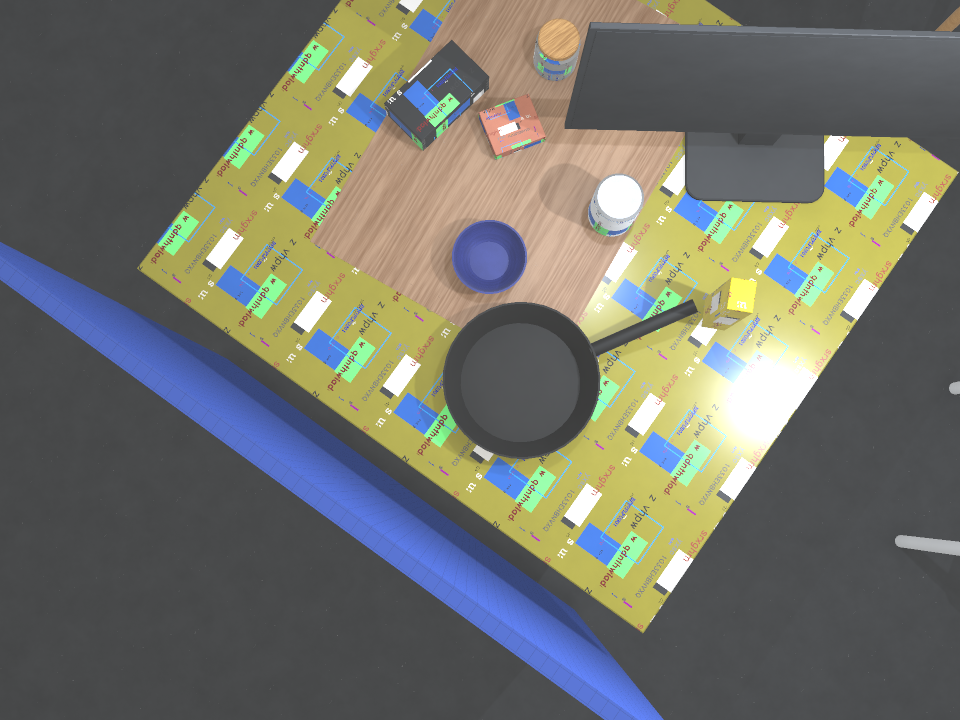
Prompt: Distance of the jar at <556, 49> from the lens?
(A) 5.7 ft
(B) 8.6 ft
Response: (A) 5.7 ft

Prompt: Is the spot at <838, 36> nearer the camera than the bowl at <489, 256>, or is it the reverse?
(A) the spot at <838, 36>
(B) the bowl at <489, 256>
Response: (A) the spot at <838, 36>

Prompt: depth of the spot at <592, 71>
(A) 2.7 ft
(B) 4.9 ft
Response: (B) 4.9 ft

Prompt: Need the closer of the spot at <926, 528> and the can at <615, 204> to the camera.
(A) the can at <615, 204>
(B) the spot at <926, 528>
Response: (A) the can at <615, 204>

Prompt: What's the camera depth reading for the pan at <530, 376>?
(A) 9.4 ft
(B) 3.6 ft
(C) 5.8 ft
(D) 2.3 ft
Response: (C) 5.8 ft

Prompt: Given 4 ft, is the spot at <486, 90> nearer the camera than that?
(A) Yes
(B) No
Response: (B) No

Prompt: Give me the depth of the spot at <860, 435>.
(A) 8.7 ft
(B) 5.0 ft
(C) 2.9 ft
(D) 15.3 ft
Response: (A) 8.7 ft

Prompt: Could you work out the distance between the can at <615, 204> and the jar at <556, 49>?
(A) 1.7 ft
(B) 0.8 ft
Response: (B) 0.8 ft

